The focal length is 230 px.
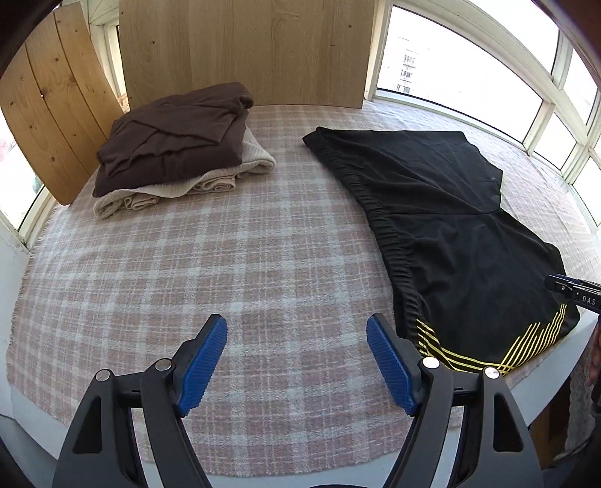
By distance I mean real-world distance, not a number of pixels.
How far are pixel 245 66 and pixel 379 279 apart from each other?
0.463 metres

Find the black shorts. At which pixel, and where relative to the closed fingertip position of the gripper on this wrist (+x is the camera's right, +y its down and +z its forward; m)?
[450,225], offset (0.194, -0.069, 0.111)

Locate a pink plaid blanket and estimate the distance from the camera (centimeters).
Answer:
(225,262), 21.1 centimeters

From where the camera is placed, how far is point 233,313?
184 millimetres

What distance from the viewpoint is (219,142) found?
9.06 inches

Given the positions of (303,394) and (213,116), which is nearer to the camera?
(303,394)

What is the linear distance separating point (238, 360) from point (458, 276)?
0.233 m

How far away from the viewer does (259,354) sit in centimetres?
16.9

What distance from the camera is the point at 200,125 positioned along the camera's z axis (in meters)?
0.235

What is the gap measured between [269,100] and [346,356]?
486 millimetres

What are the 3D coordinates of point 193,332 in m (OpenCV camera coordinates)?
(-0.087, 0.068, 0.173)

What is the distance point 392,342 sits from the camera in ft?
0.274

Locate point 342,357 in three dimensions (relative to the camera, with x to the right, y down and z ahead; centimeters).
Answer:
(3.6, 8.4, 17.0)

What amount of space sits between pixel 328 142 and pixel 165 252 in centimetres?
26.4

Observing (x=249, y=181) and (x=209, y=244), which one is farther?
(x=249, y=181)

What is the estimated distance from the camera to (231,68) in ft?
1.135

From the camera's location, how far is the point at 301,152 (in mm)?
316

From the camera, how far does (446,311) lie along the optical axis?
185 millimetres

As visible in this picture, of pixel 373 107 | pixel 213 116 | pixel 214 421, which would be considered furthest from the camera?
pixel 373 107
